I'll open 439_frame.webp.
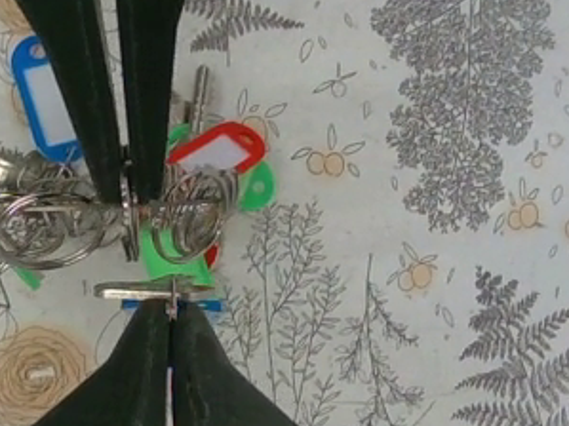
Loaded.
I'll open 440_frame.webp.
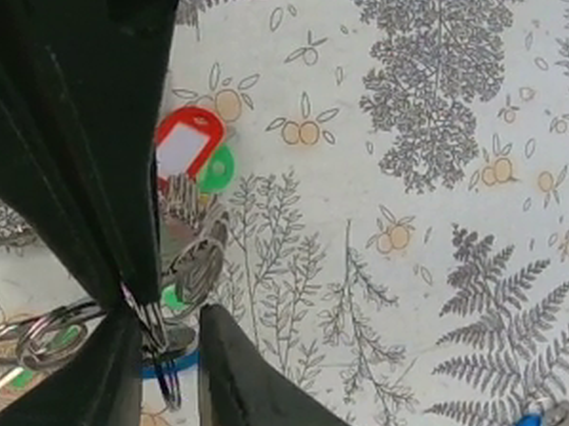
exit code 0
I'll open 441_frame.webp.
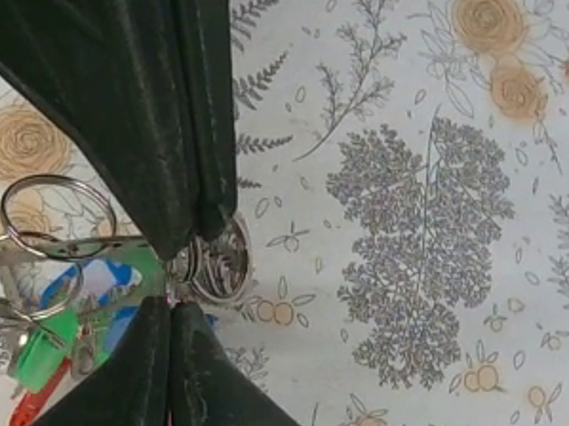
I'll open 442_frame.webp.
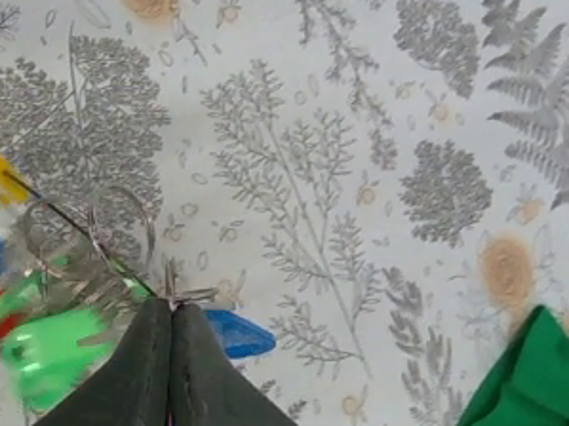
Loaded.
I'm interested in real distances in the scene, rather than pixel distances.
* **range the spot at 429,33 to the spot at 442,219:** 0.106 m
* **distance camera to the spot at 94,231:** 0.320 m
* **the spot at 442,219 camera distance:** 0.420 m
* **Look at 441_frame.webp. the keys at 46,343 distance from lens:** 0.295 m
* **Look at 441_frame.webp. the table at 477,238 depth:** 0.359 m
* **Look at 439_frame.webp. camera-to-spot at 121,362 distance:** 0.106 m
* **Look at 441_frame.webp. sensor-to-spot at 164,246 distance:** 0.120 m
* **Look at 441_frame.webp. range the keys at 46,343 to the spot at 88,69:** 0.201 m
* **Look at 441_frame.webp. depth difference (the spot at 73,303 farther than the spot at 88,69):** 0.181 m
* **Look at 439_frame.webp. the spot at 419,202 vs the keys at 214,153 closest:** the keys at 214,153
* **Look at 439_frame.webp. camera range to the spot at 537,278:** 0.347 m
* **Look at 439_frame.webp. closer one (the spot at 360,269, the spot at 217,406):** the spot at 217,406
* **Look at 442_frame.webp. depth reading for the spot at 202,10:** 0.363 m
